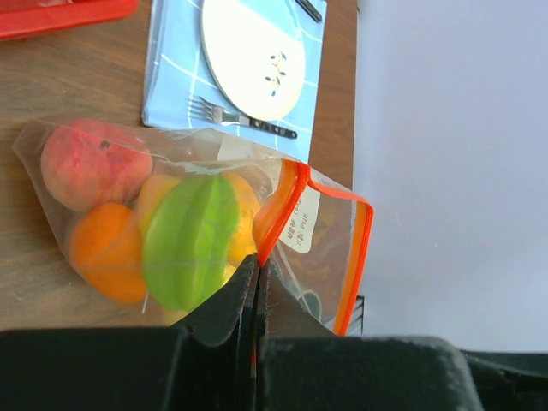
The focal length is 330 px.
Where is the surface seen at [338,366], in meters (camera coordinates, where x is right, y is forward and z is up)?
(0.006, 0.031, -0.015)

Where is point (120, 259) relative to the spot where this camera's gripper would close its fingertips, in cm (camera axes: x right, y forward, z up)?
(-10.5, 8.7, -1.2)

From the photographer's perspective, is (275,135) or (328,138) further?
(328,138)

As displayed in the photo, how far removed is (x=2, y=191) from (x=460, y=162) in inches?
28.18

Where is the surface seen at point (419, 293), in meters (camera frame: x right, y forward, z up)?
(0.312, 0.741, -0.190)

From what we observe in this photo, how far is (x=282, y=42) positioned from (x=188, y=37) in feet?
0.56

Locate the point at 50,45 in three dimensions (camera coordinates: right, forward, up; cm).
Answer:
(-20.0, 28.8, 14.2)

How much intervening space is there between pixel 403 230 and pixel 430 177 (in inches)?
5.15

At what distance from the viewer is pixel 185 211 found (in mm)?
218

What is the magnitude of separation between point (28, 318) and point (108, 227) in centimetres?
13.7

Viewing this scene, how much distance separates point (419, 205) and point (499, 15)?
378 mm

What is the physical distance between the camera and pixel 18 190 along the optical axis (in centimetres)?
27.9

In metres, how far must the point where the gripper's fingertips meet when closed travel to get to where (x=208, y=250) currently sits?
0.06

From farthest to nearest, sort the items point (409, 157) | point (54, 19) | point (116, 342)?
point (409, 157) > point (54, 19) > point (116, 342)

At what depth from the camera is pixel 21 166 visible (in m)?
0.28

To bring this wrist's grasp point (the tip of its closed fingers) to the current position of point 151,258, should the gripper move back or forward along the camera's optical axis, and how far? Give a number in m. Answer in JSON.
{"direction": "forward", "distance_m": 0.072}

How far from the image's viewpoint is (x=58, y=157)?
0.818ft

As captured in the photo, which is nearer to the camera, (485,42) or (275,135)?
(275,135)

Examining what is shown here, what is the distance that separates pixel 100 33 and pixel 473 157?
65.0 centimetres

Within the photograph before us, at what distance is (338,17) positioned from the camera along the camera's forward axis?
0.65 metres

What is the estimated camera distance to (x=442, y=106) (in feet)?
2.23

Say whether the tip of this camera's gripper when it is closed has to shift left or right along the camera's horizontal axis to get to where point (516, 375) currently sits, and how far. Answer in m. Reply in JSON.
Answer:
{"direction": "right", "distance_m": 0.183}

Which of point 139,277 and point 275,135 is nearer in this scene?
point 139,277

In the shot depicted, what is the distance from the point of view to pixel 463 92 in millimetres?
651

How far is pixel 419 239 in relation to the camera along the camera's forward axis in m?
0.73

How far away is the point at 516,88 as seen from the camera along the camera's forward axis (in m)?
0.60

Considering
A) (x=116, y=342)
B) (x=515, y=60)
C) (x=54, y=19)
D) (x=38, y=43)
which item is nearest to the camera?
(x=116, y=342)
